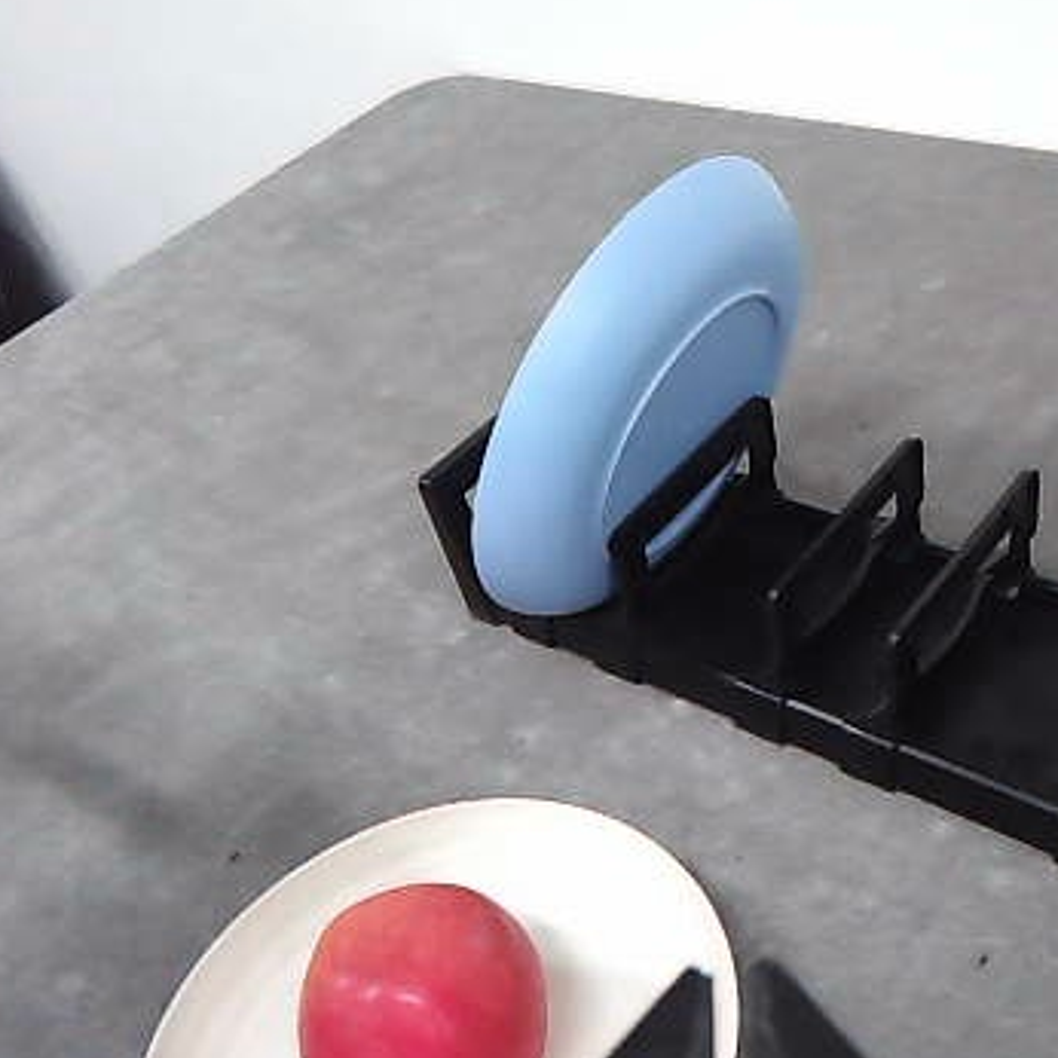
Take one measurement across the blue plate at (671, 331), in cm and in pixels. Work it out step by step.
True size ≈ 18.3 cm
Edge pixels: (481, 573), (782, 199)
Apparent size = √((782 − 481)² + (573 − 199)²) = 480 px
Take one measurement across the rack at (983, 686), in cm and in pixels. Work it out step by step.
True size ≈ 12.5 cm
Edge pixels: (881, 787), (1012, 480)
Apparent size = √((1012 − 881)² + (787 − 480)²) = 334 px
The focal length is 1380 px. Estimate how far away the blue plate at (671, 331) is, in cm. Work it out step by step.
Depth = focal length × true size / apparent size = 1380 × 18.3 / 480 = 52.6 cm
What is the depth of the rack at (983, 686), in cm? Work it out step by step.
Depth = focal length × true size / apparent size = 1380 × 12.5 / 334 = 51.6 cm
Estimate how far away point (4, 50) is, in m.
1.425
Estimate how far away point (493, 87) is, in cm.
106.3
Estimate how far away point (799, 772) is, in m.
0.539
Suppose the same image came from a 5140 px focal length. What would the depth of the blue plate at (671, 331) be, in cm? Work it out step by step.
Depth = focal length × true size / apparent size = 5140 × 18.3 / 480 = 196.0 cm
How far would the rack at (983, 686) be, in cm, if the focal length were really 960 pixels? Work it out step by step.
Depth = focal length × true size / apparent size = 960 × 12.5 / 334 = 35.9 cm
